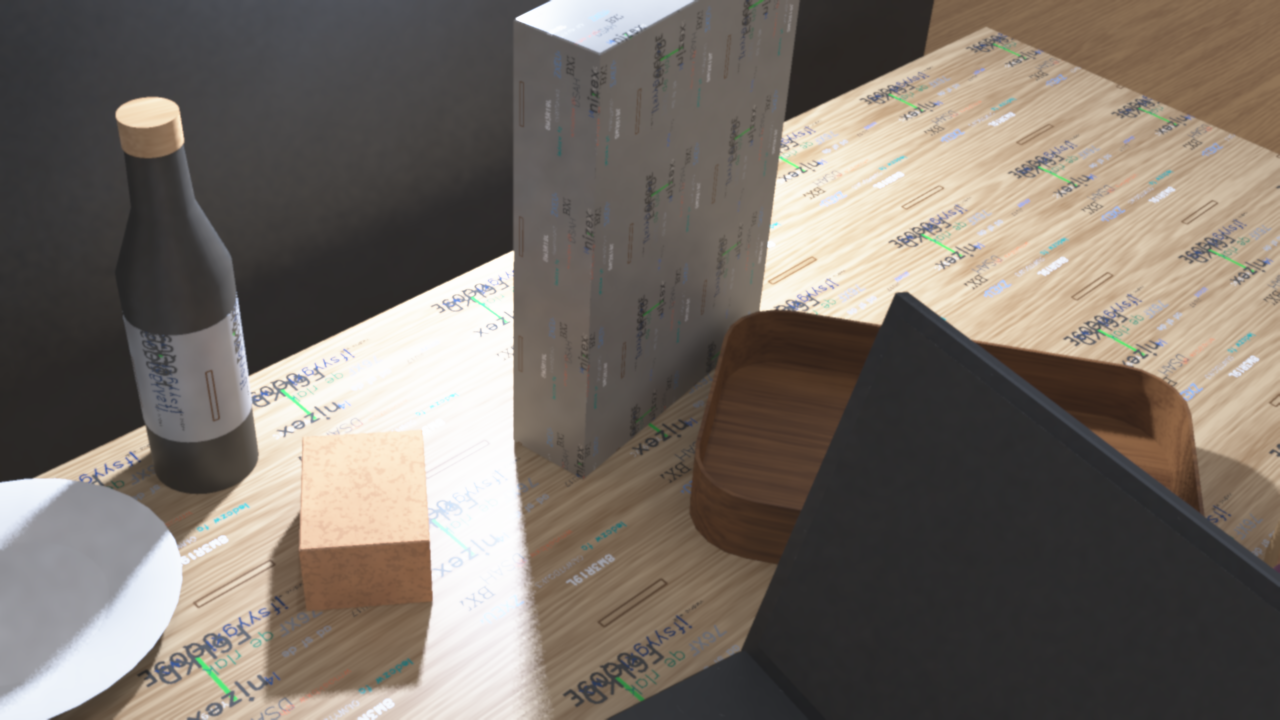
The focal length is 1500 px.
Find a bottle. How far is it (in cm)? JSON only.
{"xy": [181, 313], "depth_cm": 78.3}
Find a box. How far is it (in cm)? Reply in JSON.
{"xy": [637, 206], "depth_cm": 80.4}
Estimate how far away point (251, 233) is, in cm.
98.1
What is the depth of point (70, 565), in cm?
80.8
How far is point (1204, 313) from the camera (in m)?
1.054
